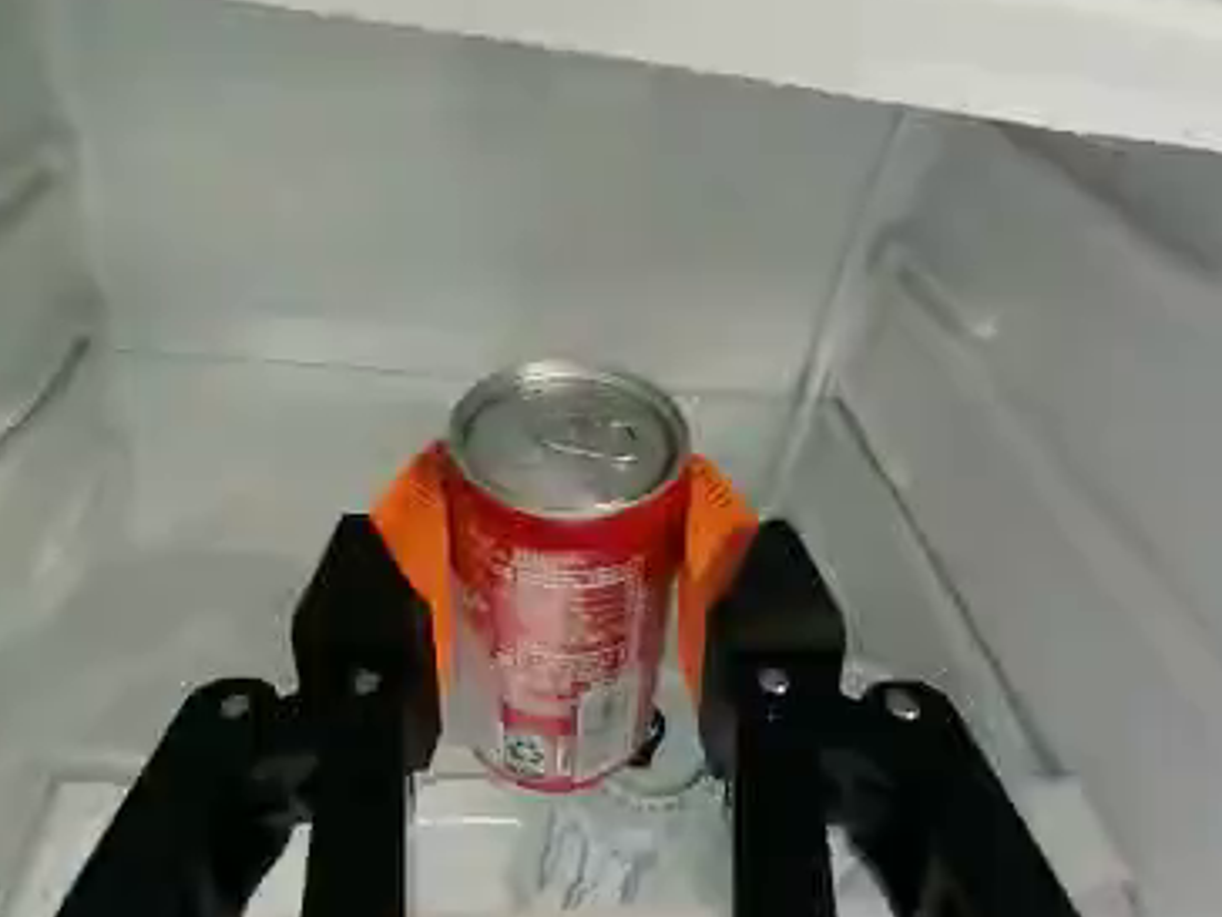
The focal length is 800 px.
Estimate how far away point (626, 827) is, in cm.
26.5
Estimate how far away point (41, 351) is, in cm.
33.3
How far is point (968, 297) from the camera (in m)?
0.33
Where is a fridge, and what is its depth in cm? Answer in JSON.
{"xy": [115, 18], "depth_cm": 32.5}
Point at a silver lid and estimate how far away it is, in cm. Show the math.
Location: (562, 438)
Edge pixels: (448, 438), (686, 438)
Size in the image = 686 - 448 = 238 px
Real size ≈ 5.4 cm
Depth = focal length × real size / size in the image = 800 × 5.4 / 238 = 18.2 cm
